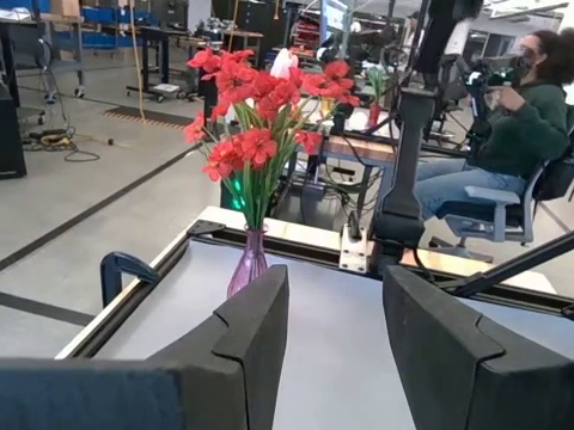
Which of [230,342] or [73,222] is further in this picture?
[73,222]

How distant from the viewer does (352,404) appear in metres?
0.456

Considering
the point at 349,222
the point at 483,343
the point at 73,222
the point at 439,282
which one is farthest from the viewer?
the point at 73,222

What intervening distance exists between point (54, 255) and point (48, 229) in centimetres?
29.6

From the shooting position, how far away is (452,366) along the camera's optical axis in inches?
2.61

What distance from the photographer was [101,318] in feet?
1.735

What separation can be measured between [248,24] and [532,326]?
213.51 inches

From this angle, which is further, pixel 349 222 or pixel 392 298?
pixel 349 222

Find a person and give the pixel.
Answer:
(507, 131)

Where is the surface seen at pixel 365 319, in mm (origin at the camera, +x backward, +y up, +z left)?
(-596, -163, -122)

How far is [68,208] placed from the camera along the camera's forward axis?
260.2 centimetres

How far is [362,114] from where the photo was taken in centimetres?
196.8

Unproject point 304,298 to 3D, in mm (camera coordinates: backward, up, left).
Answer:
(-627, -135, -29)

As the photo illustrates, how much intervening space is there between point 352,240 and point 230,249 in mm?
252

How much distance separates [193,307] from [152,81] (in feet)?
19.646

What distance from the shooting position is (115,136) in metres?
3.993

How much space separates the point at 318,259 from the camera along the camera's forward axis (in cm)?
73.4

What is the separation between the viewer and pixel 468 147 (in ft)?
5.888
